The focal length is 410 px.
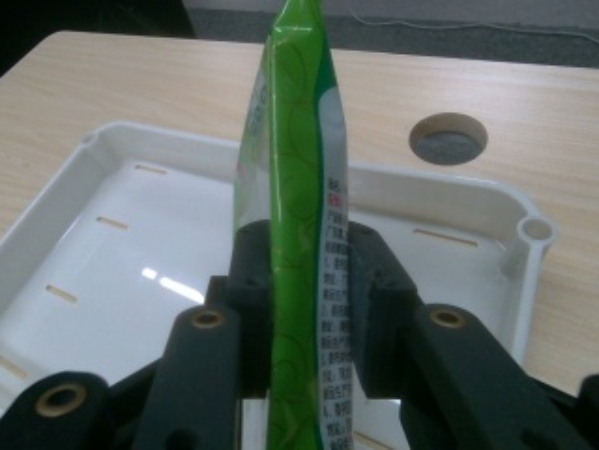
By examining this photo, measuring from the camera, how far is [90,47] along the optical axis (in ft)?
1.55

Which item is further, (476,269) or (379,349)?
(476,269)

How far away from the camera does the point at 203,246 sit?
0.908 feet

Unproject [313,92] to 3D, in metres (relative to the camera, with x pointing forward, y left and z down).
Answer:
(0.087, -0.003, -0.028)

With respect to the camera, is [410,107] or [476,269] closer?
[476,269]

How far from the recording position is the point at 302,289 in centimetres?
8.3

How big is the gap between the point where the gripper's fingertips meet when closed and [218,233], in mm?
178

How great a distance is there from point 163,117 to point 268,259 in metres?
0.33

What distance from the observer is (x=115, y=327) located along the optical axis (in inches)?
10.07

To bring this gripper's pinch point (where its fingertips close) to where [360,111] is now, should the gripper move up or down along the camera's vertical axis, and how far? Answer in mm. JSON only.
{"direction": "up", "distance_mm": 97}

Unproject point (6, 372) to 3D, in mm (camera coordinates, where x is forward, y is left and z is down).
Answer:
(251, 195, 98)

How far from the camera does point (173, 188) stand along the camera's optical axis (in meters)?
0.31

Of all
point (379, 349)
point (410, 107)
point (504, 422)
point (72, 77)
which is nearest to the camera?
point (504, 422)

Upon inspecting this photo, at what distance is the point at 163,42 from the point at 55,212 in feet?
0.81

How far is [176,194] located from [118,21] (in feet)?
2.92

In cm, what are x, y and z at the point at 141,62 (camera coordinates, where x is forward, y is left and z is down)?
(43.0, 17.3, -17.7)

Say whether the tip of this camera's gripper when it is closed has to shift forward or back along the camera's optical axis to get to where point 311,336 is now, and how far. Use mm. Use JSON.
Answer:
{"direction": "back", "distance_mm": 30}

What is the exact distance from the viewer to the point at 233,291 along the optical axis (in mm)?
76

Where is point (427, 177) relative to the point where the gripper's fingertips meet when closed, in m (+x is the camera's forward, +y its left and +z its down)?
(0.117, -0.071, -0.035)

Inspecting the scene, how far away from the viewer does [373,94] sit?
331 mm

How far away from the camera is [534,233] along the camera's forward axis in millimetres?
206

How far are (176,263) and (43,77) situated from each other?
35.2 cm

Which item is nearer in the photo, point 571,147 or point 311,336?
point 311,336

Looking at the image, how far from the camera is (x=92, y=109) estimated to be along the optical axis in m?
0.40

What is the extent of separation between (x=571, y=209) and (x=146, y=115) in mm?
343

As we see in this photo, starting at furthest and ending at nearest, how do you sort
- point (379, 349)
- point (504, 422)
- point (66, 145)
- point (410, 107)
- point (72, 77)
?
point (72, 77) → point (66, 145) → point (410, 107) → point (379, 349) → point (504, 422)
